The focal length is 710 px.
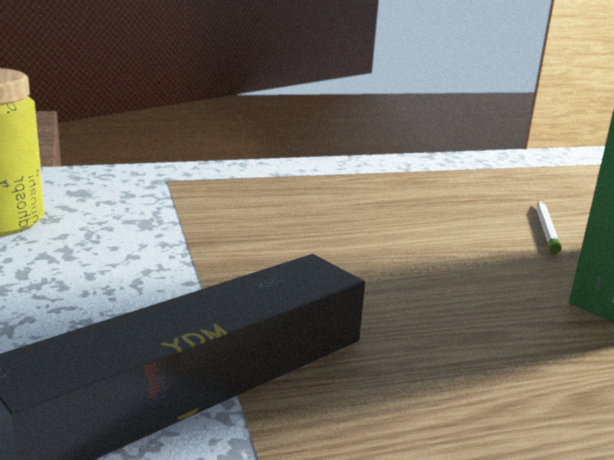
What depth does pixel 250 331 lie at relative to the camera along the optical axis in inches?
13.70

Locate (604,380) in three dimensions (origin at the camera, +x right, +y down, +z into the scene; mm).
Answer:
(164, 83, 390)

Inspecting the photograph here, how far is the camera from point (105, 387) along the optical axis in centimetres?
30.0

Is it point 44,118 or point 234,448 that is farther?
point 44,118

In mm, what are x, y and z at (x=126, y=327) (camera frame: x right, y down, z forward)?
(-86, 46, 336)

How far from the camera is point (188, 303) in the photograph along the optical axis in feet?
1.182

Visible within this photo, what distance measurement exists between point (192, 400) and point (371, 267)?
20.3 cm

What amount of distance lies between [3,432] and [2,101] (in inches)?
10.66

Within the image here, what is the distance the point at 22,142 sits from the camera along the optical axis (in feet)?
1.644

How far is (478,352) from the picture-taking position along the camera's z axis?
40.9cm

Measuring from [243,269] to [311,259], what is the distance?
87 mm

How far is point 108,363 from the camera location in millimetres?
308

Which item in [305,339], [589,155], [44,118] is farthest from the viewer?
[44,118]

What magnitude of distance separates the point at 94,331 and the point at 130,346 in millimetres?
23

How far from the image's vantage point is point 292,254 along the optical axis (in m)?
0.518

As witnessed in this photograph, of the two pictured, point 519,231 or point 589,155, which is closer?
point 519,231

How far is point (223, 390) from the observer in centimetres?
34.9
